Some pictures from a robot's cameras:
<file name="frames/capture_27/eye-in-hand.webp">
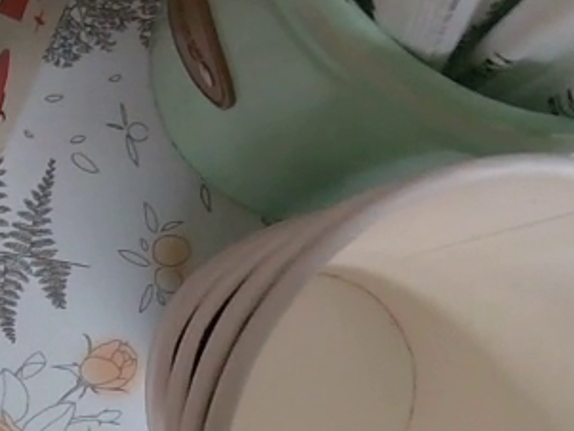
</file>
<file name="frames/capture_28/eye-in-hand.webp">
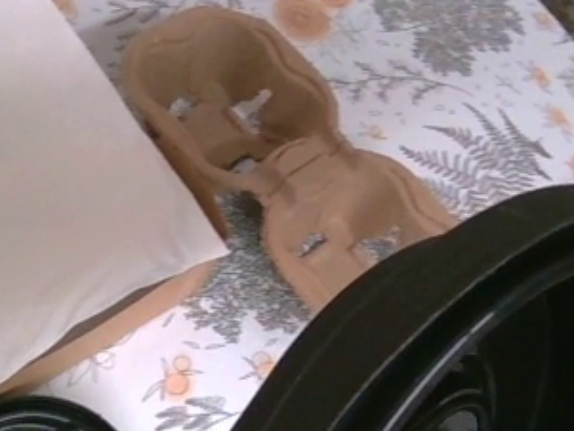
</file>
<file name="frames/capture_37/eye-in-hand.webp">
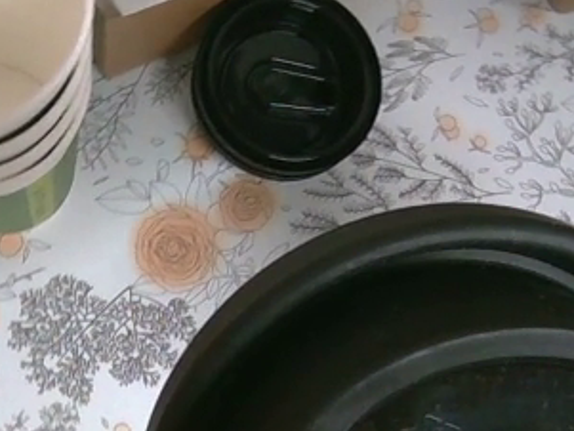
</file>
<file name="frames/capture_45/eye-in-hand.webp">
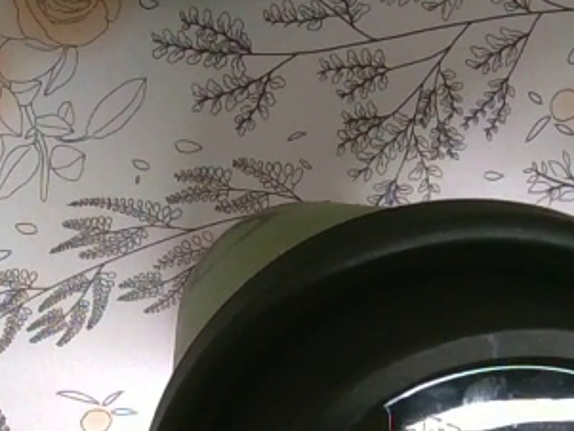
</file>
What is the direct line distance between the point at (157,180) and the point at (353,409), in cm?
I'd say 13.0 centimetres.
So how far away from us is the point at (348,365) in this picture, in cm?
It's about 8.2 centimetres away.
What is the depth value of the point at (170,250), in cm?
I'd say 20.2 centimetres.
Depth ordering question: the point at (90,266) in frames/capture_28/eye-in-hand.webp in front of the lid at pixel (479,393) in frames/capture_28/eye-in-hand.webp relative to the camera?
no
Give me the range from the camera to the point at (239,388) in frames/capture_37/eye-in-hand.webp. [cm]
Estimated at 9.2 centimetres.
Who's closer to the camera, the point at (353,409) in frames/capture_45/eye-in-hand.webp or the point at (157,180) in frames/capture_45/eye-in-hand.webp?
That's the point at (353,409) in frames/capture_45/eye-in-hand.webp.
